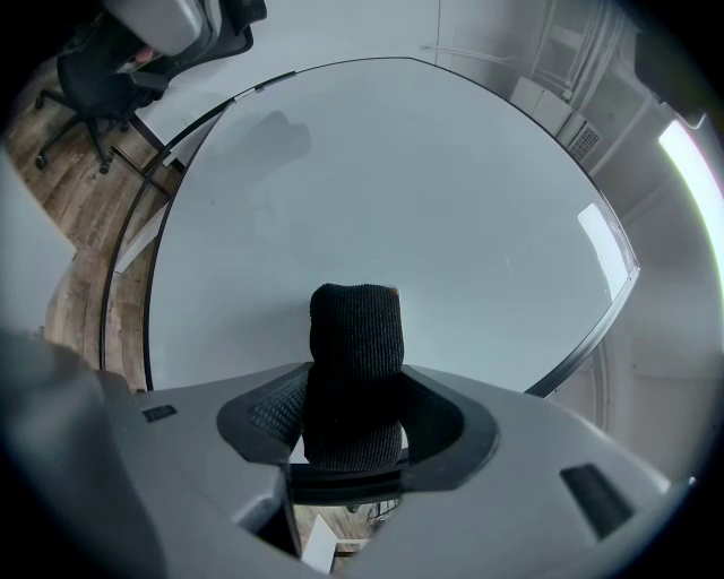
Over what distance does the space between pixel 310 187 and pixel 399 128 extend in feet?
0.545

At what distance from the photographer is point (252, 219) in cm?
17.2

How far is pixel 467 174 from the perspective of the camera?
0.530 feet

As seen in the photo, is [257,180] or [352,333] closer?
[352,333]

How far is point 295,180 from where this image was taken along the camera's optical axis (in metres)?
0.181

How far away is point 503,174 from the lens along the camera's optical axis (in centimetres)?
15.9

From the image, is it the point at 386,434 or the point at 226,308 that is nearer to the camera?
the point at 386,434

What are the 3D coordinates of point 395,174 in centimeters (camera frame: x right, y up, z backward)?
(4.0, 12.2, -16.7)

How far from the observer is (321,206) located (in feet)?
0.539

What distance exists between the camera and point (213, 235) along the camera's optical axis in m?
0.176

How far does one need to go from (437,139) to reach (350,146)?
0.397 ft

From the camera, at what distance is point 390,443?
75mm

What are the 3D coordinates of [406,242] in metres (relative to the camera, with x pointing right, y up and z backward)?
(0.044, 0.040, -0.151)

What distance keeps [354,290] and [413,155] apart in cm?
19.2

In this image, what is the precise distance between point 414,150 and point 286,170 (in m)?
0.166

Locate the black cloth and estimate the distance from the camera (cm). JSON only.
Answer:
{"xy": [355, 363], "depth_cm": 8.6}

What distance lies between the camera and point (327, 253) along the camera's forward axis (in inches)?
6.05

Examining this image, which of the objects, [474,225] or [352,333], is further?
[474,225]
